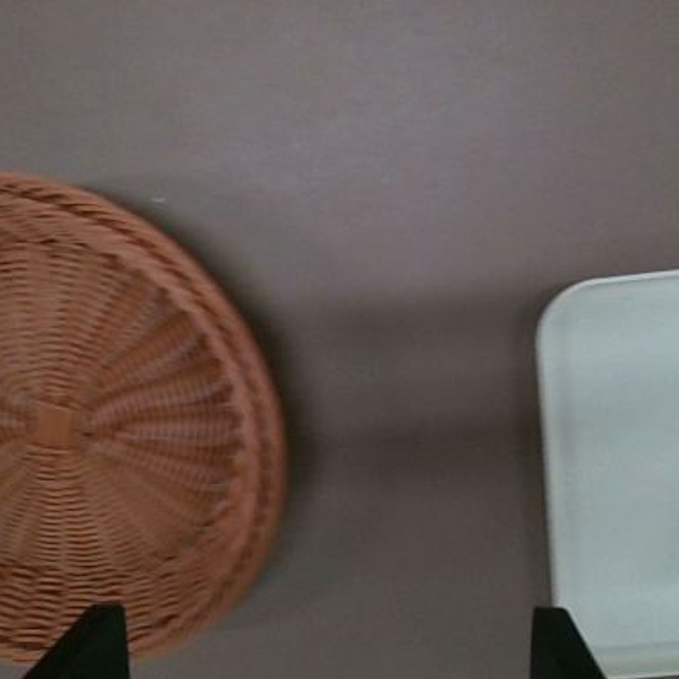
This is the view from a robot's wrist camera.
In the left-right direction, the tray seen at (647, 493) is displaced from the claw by 18 centimetres to the right.
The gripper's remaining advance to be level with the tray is 26 centimetres.
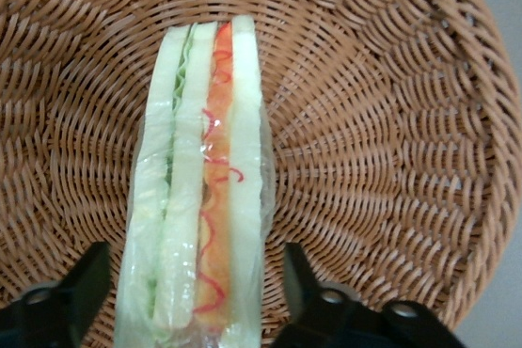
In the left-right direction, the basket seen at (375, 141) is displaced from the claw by 10 centimetres to the right.
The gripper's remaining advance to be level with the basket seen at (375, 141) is 6 centimetres.
